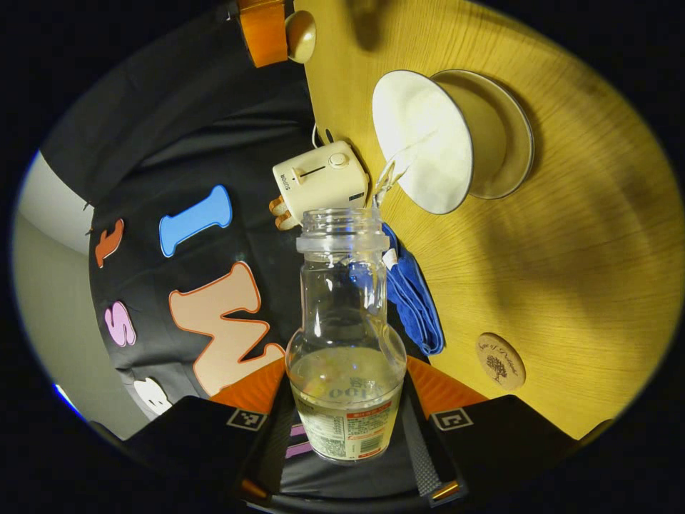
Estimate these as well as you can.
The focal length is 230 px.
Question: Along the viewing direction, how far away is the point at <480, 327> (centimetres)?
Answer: That's 23.8cm.

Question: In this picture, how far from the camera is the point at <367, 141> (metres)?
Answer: 0.326m or so.

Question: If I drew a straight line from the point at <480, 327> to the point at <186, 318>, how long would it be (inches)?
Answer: Around 25.0in.

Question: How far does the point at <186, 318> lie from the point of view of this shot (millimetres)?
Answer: It's 477mm away.

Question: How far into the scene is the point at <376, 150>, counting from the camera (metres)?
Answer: Close to 0.311m.

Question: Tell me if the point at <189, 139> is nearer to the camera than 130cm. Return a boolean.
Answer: True

